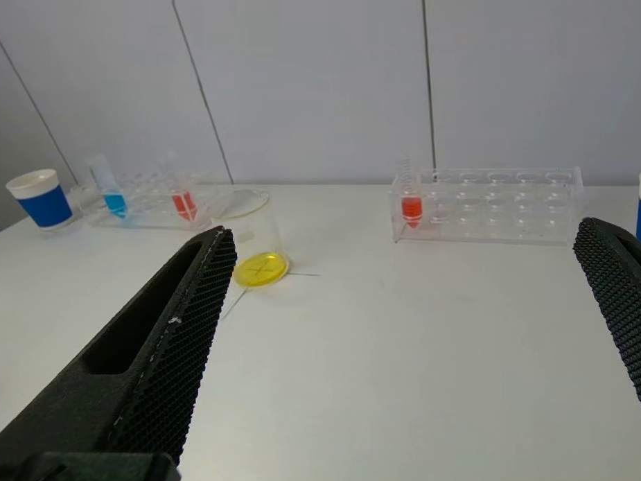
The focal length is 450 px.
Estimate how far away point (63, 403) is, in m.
0.071
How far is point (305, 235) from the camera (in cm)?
66.9
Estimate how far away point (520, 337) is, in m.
0.445
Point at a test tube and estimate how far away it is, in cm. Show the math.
Location: (100, 170)
Edges: (94, 156), (122, 218)
Size in the image = √((122 − 94)² + (218 − 156)²) = 68 px
Physical size ≈ 11.0 cm
Distance = focal length × physical size / size in the image = 450 × 11.0 / 68 = 72.8 cm
